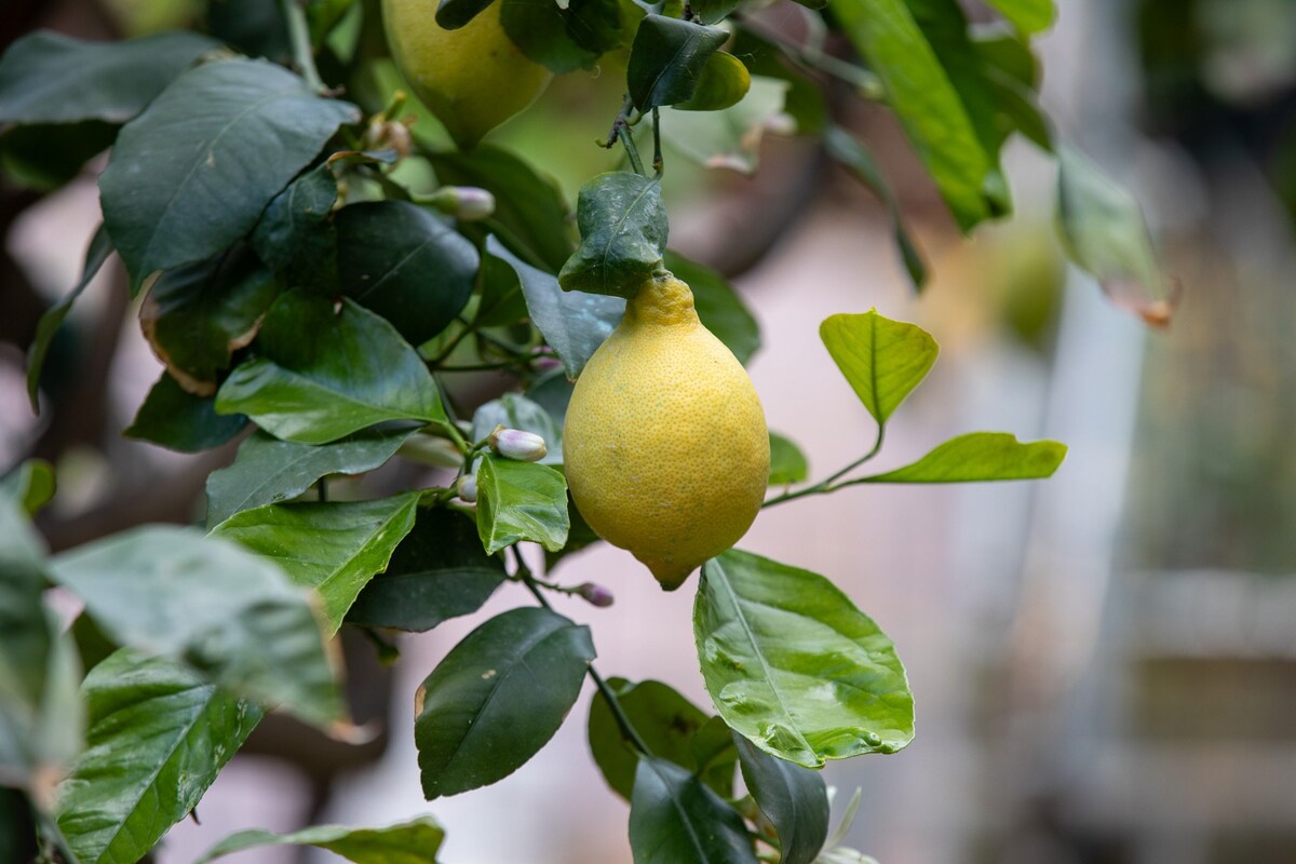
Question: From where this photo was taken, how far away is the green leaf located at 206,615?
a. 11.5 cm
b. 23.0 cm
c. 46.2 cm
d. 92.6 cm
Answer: c

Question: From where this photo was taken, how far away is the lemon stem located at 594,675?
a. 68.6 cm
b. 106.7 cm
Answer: a

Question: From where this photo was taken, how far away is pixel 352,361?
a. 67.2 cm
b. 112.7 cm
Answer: a

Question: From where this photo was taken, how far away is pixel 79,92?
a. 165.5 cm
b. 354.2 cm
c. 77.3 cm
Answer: c

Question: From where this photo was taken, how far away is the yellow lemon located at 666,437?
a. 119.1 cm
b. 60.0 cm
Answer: b

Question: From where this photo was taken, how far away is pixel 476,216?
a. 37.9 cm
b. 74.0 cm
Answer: b

